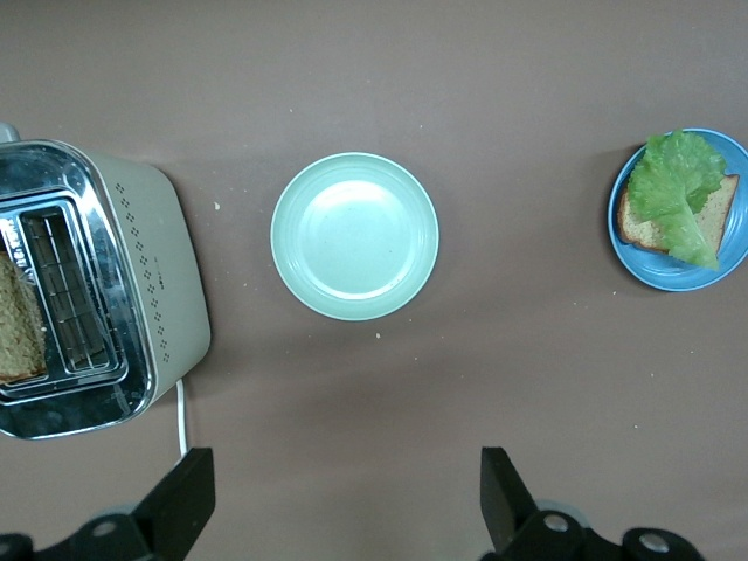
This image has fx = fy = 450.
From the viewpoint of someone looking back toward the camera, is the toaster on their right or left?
right
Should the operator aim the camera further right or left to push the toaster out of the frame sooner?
right
